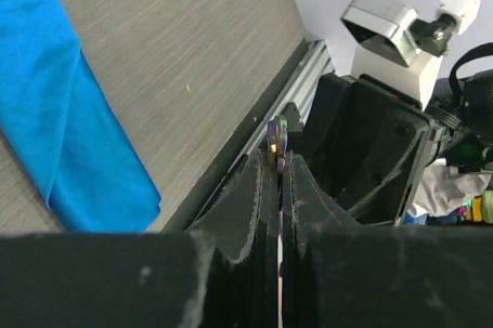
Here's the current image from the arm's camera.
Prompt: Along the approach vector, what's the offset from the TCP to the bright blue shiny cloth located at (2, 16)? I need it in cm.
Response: 16.9

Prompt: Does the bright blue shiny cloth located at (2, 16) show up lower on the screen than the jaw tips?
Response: no

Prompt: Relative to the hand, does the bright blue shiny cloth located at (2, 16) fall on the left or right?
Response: left

